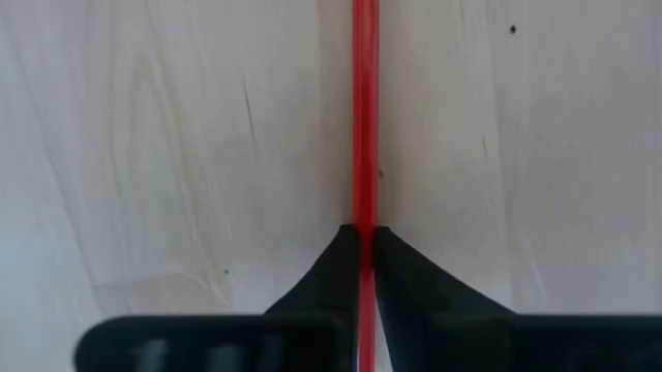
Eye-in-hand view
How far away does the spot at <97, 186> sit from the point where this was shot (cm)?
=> 9.8cm
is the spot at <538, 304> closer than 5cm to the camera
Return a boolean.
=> false
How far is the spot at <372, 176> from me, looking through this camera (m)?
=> 0.093m
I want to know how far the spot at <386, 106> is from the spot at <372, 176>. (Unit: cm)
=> 1.9cm
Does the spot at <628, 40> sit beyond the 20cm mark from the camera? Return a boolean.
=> false
